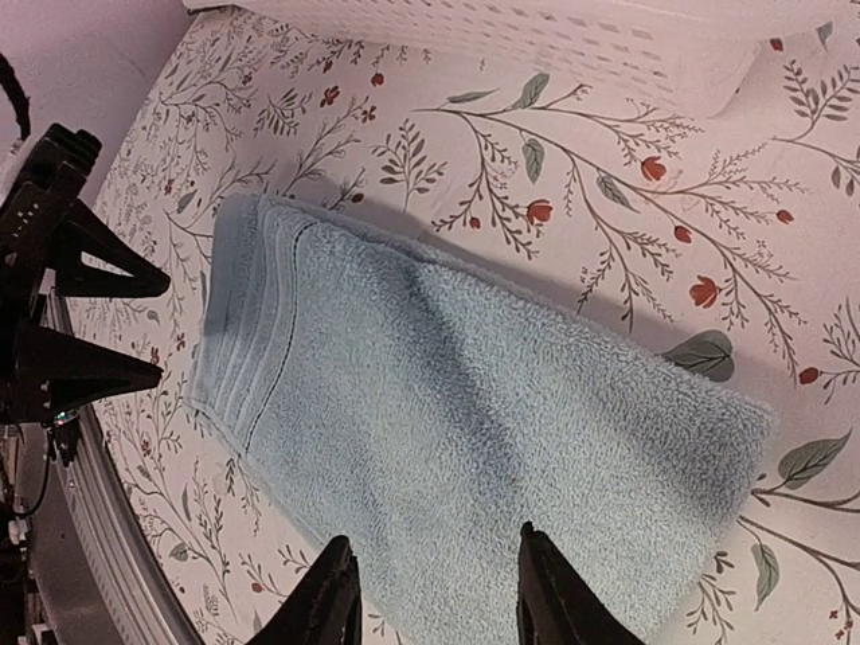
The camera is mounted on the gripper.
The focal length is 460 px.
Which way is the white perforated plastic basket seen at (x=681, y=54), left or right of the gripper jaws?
right

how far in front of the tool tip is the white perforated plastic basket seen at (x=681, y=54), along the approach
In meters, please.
Around 0.075 m forward.

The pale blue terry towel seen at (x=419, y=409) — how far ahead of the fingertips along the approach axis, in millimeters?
Still 86 mm.

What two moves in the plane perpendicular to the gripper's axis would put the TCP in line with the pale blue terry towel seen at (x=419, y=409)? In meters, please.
It's 0.006 m left and 0.022 m down.

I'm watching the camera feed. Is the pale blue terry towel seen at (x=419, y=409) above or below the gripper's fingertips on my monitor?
The pale blue terry towel seen at (x=419, y=409) appears above the gripper's fingertips in the 2D image.

